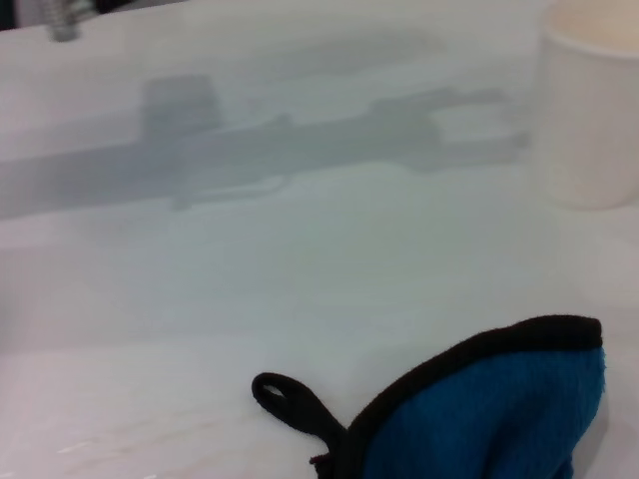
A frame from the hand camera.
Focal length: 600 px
Q: I want to know how far the surface at (435, 214) is from the camera.
A: Seen from the camera, the surface at (435, 214) lies at a depth of 0.339 metres.
Q: Give me the range from the camera to the surface at (198, 330).
A: Relative to the camera, the surface at (198, 330) sits at a depth of 0.301 metres.
Q: Depth-wise, how much farther is the surface at (254, 269) than the surface at (369, 370)?
A: The depth gap between the surface at (369, 370) and the farther surface at (254, 269) is 0.046 metres.
